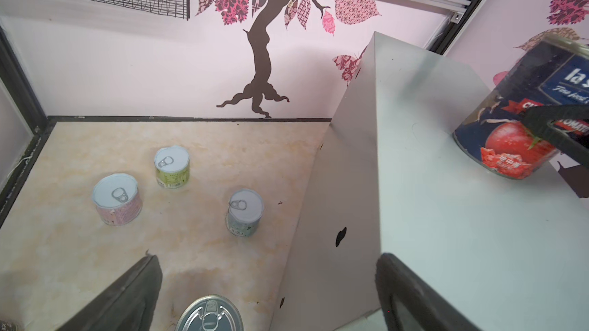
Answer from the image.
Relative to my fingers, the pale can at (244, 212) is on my left.
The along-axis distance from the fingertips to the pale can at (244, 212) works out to 11 inches.
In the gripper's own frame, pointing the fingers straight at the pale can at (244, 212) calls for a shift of 2 inches to the left and 10 inches down.
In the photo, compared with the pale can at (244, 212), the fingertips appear lower.
